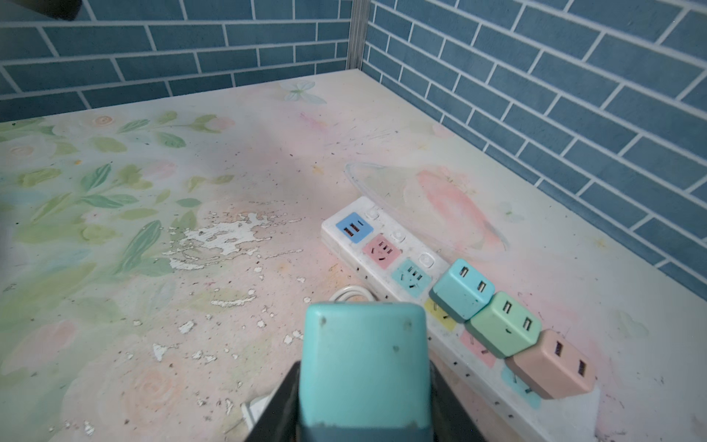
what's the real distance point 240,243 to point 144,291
0.097 metres.

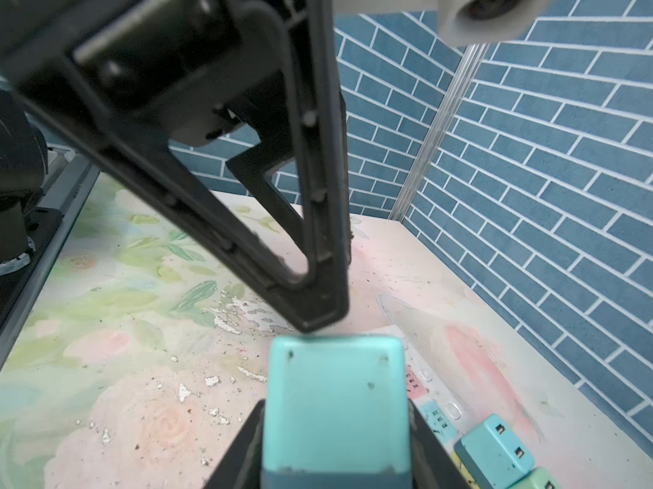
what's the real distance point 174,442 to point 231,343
0.099 metres.

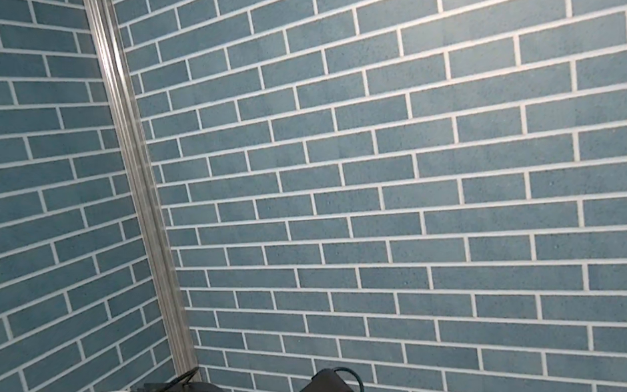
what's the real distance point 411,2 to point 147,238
0.648 metres.

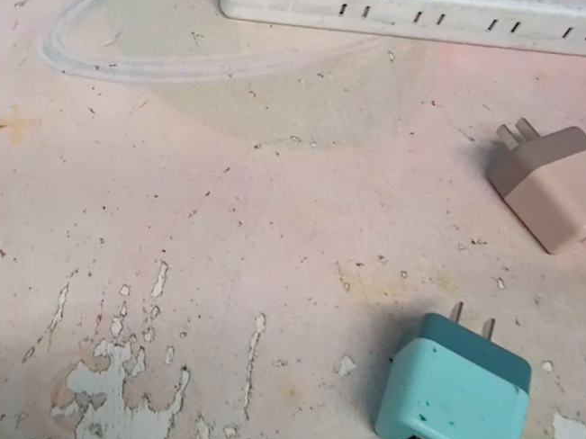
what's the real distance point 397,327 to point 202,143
0.116 metres.

